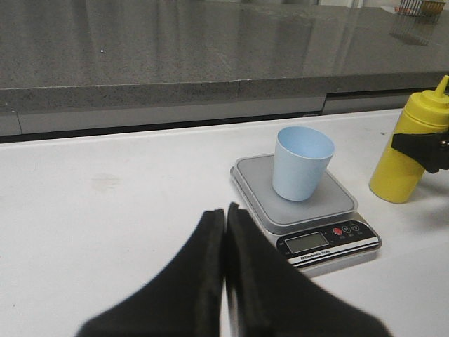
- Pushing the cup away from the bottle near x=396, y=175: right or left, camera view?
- Left
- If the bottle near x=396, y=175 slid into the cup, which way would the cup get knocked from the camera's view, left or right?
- Left
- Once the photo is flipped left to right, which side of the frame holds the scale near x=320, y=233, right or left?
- Left
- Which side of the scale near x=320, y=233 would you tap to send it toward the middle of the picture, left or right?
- Right
